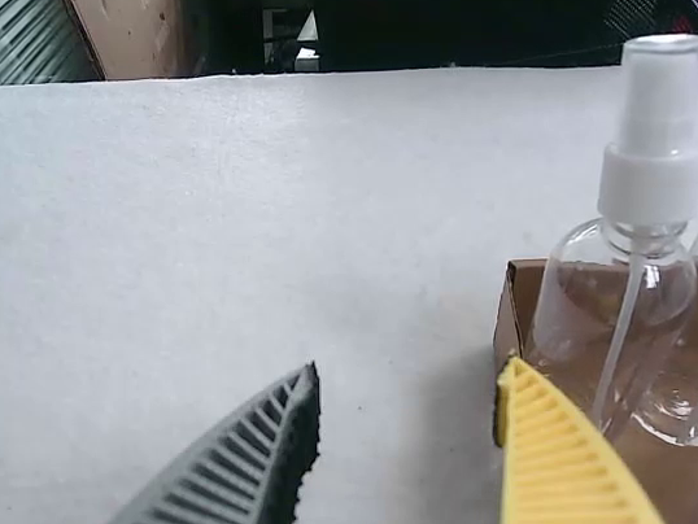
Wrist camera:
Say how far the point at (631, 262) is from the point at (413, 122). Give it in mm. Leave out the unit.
250
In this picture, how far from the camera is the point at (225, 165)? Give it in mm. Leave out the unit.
367
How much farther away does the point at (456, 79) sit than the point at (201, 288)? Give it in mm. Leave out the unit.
134
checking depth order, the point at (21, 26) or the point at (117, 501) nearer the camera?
point at (117, 501)
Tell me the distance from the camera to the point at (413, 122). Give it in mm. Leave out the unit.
393
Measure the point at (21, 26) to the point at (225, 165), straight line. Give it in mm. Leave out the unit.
748
